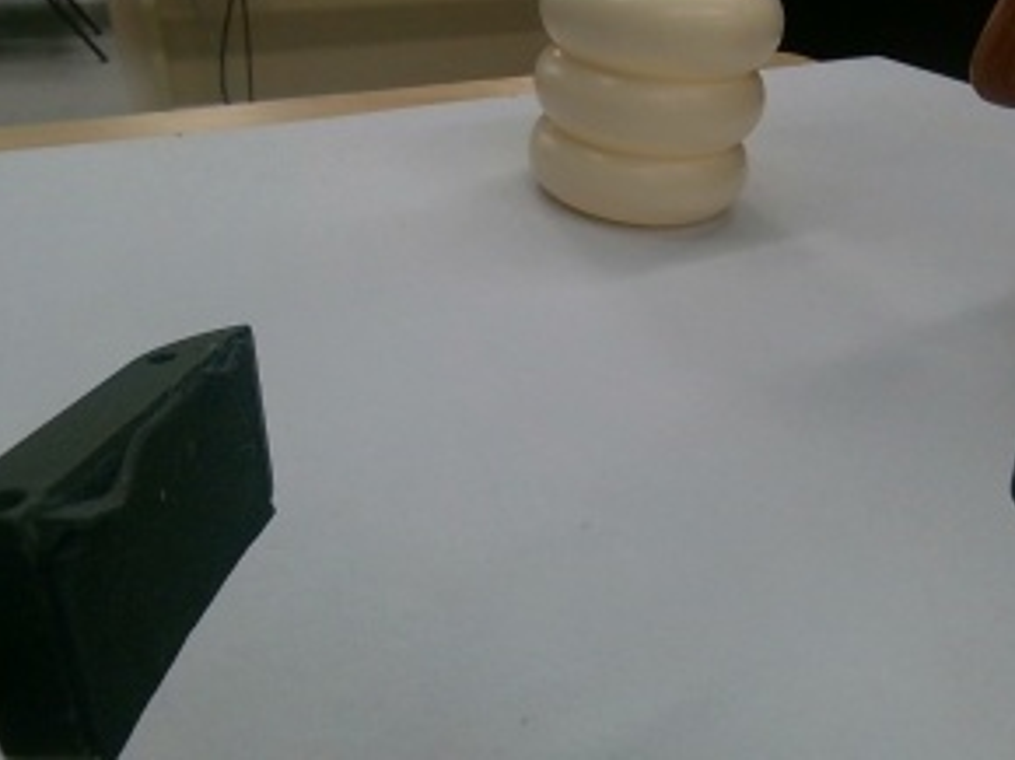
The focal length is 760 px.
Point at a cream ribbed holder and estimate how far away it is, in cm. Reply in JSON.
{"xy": [659, 22], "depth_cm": 29.0}
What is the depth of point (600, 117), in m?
0.31
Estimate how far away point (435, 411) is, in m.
0.23
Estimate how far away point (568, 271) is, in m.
0.30
